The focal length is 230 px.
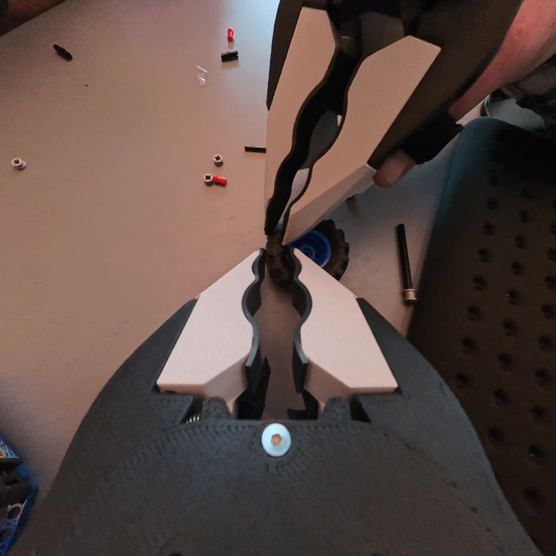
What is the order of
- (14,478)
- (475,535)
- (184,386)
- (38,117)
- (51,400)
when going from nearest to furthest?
(475,535) < (184,386) < (14,478) < (51,400) < (38,117)

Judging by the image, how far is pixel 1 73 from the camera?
20.4 cm

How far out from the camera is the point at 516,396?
0.137 meters

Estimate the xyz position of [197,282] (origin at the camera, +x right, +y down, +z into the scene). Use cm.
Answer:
(-5.7, 0.3, 16.6)

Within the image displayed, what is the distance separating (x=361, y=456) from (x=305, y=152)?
0.131 metres

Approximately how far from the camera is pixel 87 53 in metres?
0.214

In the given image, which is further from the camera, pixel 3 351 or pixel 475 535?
pixel 3 351

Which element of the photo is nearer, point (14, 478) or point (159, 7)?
point (14, 478)

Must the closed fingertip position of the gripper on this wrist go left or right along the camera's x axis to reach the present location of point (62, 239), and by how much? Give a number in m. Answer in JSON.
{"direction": "left", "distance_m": 0.157}

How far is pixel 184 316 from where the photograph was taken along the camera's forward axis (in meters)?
0.086

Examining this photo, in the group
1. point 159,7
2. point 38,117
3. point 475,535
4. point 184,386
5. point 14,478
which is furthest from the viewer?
point 159,7

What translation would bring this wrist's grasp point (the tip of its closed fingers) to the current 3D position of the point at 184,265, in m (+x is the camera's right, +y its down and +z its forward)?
(-0.068, 0.006, 0.017)

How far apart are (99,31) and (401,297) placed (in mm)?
364

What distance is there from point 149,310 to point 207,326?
10.0cm

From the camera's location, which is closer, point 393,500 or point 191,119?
point 393,500

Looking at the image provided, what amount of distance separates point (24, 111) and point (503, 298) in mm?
393

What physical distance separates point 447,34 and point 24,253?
0.261 m

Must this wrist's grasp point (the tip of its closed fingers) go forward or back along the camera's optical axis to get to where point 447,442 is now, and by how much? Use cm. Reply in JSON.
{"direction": "back", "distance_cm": 10.0}

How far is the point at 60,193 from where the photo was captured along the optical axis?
178 millimetres

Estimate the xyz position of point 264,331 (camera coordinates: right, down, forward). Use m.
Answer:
(-0.009, 0.037, 0.160)

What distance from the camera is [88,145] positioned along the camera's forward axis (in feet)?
0.624

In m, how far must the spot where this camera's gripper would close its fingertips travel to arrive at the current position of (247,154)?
0.102

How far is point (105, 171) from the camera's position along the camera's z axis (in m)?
0.185

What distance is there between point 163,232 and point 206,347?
0.132 meters

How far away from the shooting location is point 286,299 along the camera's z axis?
0.546ft

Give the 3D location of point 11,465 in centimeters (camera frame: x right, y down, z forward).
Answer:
(-13.9, 9.8, 12.2)

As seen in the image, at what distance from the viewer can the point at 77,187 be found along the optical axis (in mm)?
180
